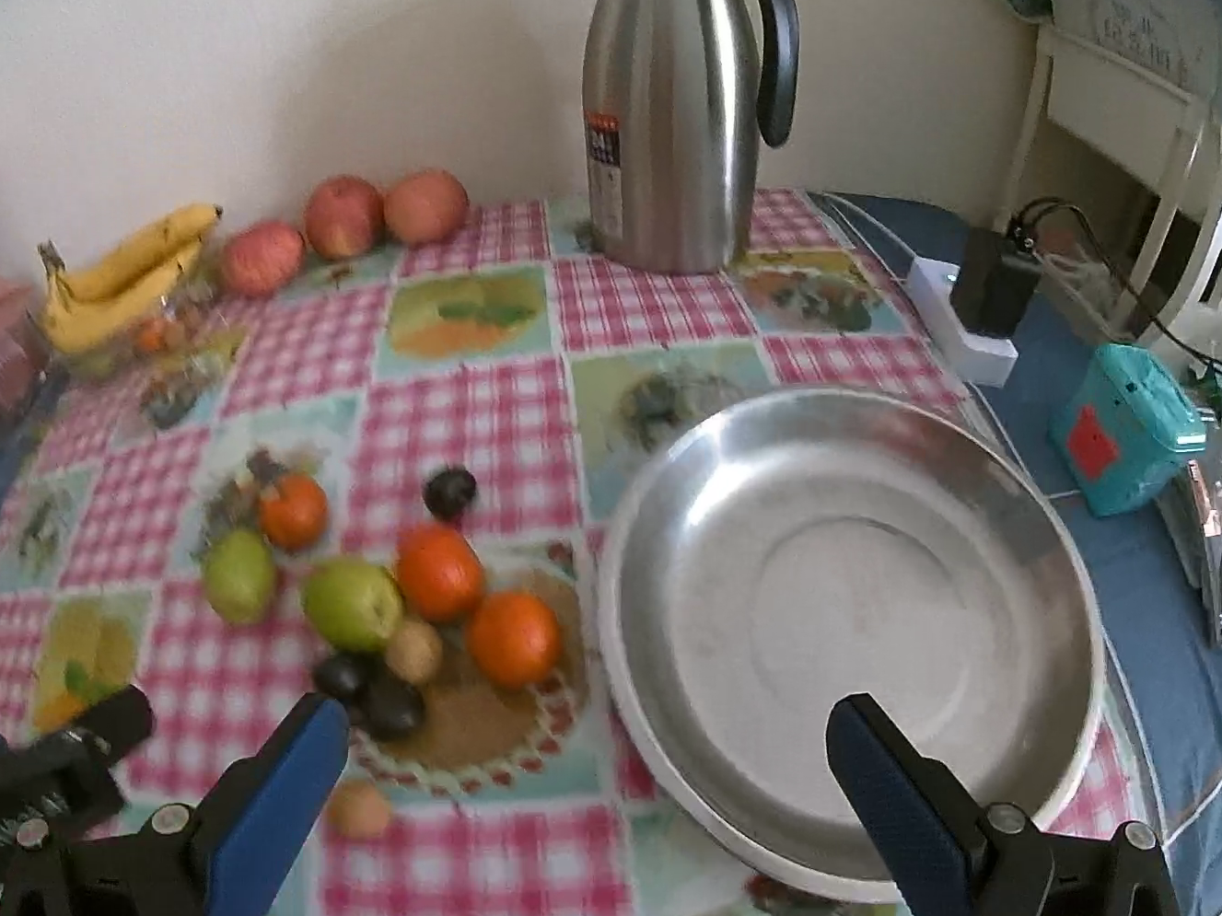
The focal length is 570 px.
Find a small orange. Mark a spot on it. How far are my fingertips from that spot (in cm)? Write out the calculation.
Where the fingertips would meet: pixel (589, 692), depth ≈ 12.9 cm
Small orange: pixel (512, 636), depth ≈ 20.5 cm
Ahead = object depth − fingertip depth = 20.5 − 12.9 = 7.6 cm
Right of the fingertips ≈ -2.8 cm
Down from the fingertips ≈ 0.0 cm
Straight-line distance = √(ahead² + right² + down²) = √(7.6² + (-2.8)² + 0.0²) = 8.1 cm
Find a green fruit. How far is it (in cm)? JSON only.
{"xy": [354, 603], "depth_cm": 21.0}
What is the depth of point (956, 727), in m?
0.195
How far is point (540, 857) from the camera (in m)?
0.186
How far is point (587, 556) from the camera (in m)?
0.255
